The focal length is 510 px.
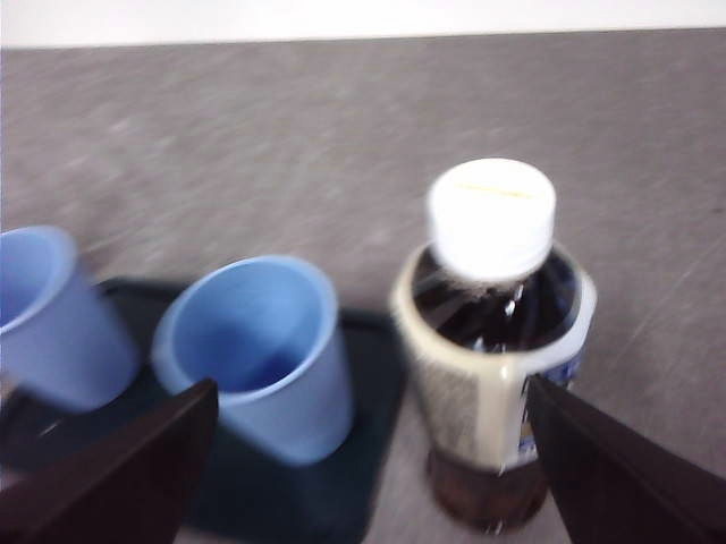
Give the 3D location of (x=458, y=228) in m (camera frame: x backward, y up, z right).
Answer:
(-0.127, 0.010, 0.022)

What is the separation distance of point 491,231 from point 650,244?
299mm

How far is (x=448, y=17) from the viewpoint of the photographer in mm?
599

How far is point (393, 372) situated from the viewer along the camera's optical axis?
32.8 cm

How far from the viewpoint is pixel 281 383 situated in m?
0.212

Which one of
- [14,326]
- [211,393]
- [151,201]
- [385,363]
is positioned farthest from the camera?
[151,201]

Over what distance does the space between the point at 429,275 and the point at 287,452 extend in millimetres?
175

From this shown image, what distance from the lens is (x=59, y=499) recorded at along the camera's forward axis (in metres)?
0.073

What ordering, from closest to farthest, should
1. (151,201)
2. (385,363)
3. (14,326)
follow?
(14,326), (385,363), (151,201)

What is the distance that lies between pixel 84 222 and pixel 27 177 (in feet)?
0.415

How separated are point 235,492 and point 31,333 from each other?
140 millimetres

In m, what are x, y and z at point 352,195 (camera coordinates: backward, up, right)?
(-0.450, 0.066, -0.017)

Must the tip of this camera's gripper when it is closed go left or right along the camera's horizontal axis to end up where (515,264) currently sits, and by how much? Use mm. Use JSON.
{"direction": "right", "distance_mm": 35}

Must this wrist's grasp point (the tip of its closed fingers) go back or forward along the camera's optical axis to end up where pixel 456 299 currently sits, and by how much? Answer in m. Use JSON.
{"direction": "forward", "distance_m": 0.018}

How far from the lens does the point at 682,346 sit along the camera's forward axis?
0.317 m

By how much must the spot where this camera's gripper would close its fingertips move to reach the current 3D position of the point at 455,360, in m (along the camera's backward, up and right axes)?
(-0.021, 0.004, 0.023)

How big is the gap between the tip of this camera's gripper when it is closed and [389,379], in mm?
207

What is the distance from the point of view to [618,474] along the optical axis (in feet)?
0.275

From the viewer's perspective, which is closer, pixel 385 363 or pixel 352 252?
pixel 385 363

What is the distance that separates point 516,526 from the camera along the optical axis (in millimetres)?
263

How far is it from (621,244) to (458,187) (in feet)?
0.961

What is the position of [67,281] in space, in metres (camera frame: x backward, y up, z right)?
(-0.283, -0.006, -0.168)

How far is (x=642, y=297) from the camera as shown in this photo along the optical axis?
0.343 meters

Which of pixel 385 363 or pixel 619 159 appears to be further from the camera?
pixel 619 159

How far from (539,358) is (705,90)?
467 millimetres

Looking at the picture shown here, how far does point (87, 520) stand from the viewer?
0.076 metres
